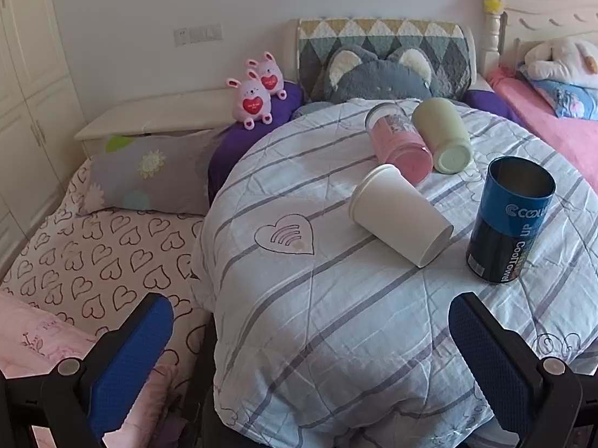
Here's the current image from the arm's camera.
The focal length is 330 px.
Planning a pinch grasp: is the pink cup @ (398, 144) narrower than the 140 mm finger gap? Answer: Yes
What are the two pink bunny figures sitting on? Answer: They are sitting on something purple.
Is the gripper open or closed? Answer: It is open.
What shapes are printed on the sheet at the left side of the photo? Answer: The sheet is printed with outlined hearts.
